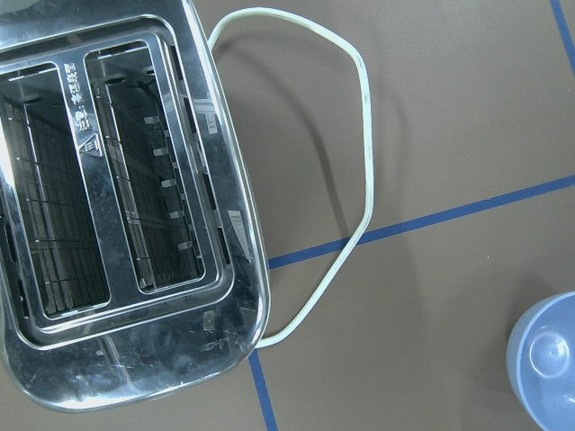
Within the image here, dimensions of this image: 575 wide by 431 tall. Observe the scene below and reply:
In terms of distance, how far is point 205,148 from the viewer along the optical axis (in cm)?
23.5

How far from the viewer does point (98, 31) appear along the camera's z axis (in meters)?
0.238

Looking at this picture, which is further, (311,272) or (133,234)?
(311,272)

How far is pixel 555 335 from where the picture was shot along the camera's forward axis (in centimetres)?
41.3

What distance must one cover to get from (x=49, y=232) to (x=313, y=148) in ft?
0.823

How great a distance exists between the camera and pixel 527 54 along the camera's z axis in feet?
1.429

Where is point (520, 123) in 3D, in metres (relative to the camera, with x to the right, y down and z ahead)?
(0.240, -0.094, 0.430)

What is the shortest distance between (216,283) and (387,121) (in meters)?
0.275

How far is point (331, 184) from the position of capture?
0.419 meters

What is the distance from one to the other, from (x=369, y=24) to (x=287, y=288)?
28.3cm

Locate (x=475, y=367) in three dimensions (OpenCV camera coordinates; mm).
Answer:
(185, 150, 410)

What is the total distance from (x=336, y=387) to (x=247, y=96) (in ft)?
0.987

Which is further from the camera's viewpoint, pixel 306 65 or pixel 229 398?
pixel 306 65

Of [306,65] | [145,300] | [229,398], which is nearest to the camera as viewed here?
[145,300]

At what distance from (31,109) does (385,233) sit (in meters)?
0.315

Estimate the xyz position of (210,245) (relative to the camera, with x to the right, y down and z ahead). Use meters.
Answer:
(-0.043, 0.016, 0.232)

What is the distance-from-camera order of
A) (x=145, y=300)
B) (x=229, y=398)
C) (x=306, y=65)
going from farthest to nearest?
(x=306, y=65), (x=229, y=398), (x=145, y=300)

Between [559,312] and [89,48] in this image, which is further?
[559,312]

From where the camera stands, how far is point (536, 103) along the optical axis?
43.2 centimetres

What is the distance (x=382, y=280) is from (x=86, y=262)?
266 millimetres

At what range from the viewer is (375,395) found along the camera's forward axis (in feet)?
1.327

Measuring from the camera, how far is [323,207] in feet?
1.367

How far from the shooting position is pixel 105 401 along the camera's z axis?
223mm
